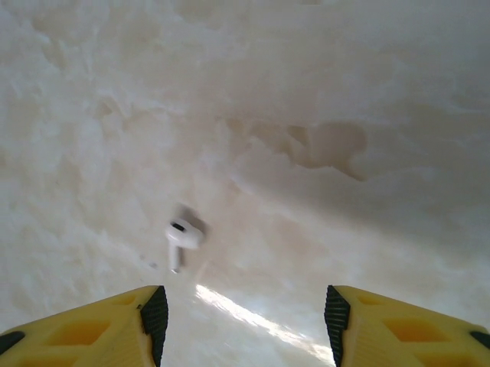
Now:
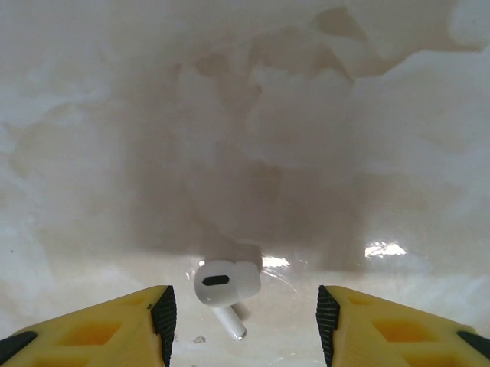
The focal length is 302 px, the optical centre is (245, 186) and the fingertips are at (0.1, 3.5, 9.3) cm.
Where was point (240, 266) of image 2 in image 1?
[195, 229]
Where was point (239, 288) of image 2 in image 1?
[187, 238]
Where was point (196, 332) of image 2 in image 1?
[153, 259]
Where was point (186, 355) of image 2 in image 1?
[142, 271]
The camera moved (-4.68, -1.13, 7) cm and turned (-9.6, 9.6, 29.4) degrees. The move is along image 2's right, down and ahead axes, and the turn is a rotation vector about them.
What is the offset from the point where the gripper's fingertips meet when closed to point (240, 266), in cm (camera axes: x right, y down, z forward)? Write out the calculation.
Same point in image 1: (195, 229)
Lens distortion: small
Without the rotation = (195, 229) rotated by (9.6, -9.6, -29.4) degrees = (160, 213)
Parallax in x = 160 - 240 = -80 px
Pixels from centre = 160 - 245 = -85 px
Depth = (focal length * move right - pixels from centre * move ahead) / parallax = (302 * (-4.68) - (-85) * 7) / (-80) = (-1413.36 - (-595)) / (-80) = -818.36 / (-80) = 10.2 cm
Right of the camera = (x - centre x) * depth / focal length = (240 - 245) * 10.2 / 302 = -0.2 cm
Down from the camera = (y - centre y) * depth / focal length = (266 - 186) * 10.2 / 302 = 2.7 cm
Offset = (right, down, depth) - fingertips = (-0.2, 2.7, 10.2) - (0.1, 3.5, 9.3) = (-0.3, -0.8, 0.9) cm
Between the fingers? maybe
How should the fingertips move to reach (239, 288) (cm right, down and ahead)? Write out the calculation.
Same point in image 1: (187, 238)
Lens distortion: small
Without the rotation = (187, 238) rotated by (9.6, -9.6, -29.4) degrees = (158, 225)
Parallax in x = 158 - 239 = -81 px
Pixels from centre = 158 - 245 = -87 px
Depth = (focal length * move right - pixels from centre * move ahead) / parallax = (302 * (-4.68) - (-87) * 7) / (-81) = (-1413.36 - (-609)) / (-81) = -804.36 / (-81) = 9.9 cm
Right of the camera = (x - centre x) * depth / focal length = (239 - 245) * 9.9 / 302 = -0.2 cm
Down from the camera = (y - centre y) * depth / focal length = (288 - 186) * 9.9 / 302 = 3.3 cm
Offset = (right, down, depth) - fingertips = (-0.2, 3.3, 9.9) - (0.1, 3.5, 9.3) = (-0.3, -0.2, 0.6) cm
Between the fingers? maybe
